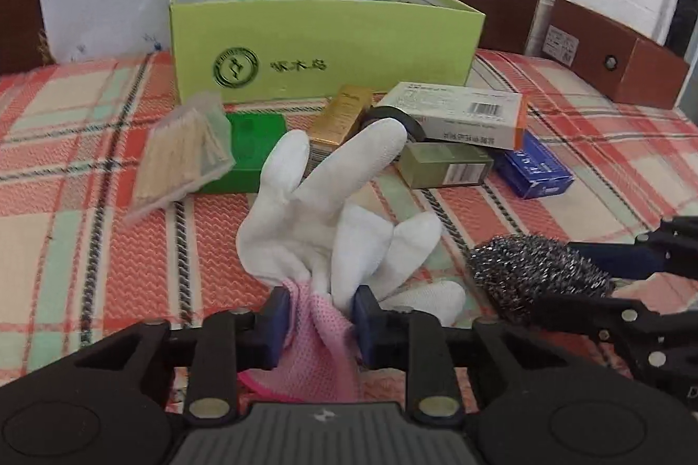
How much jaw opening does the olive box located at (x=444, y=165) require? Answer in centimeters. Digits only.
3

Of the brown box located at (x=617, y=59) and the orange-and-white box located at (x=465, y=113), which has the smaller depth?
orange-and-white box

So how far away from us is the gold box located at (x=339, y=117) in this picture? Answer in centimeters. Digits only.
25

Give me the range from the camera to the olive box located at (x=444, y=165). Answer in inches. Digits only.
10

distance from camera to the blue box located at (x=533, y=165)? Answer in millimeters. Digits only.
263

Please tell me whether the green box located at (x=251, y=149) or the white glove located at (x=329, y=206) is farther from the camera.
green box

